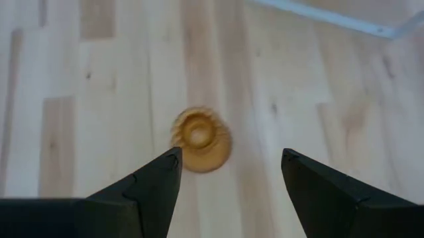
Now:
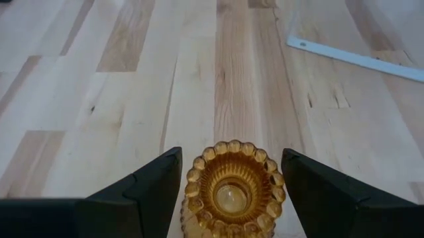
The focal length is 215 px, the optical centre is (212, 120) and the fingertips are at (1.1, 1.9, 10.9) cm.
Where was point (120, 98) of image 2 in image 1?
[109, 66]
